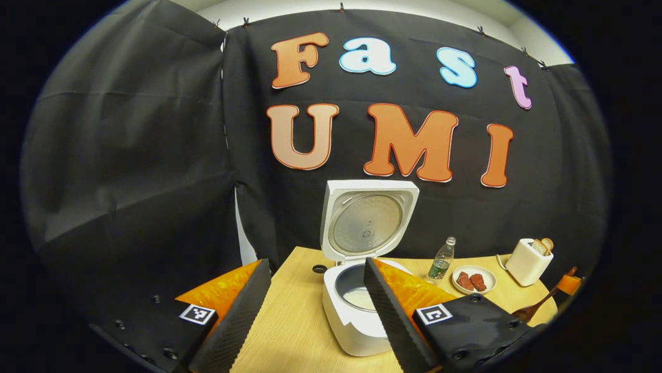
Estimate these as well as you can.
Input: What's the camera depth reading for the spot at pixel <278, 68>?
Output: 721 millimeters
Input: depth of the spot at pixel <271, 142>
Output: 837 millimeters
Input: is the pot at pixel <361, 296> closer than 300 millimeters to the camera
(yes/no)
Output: No
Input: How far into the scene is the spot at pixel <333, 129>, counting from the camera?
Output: 734 millimeters
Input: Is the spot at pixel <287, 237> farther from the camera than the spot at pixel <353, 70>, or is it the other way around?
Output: The spot at pixel <287, 237>
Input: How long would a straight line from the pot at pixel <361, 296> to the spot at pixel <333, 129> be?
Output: 651 millimeters
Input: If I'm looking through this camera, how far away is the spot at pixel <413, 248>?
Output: 774 millimeters
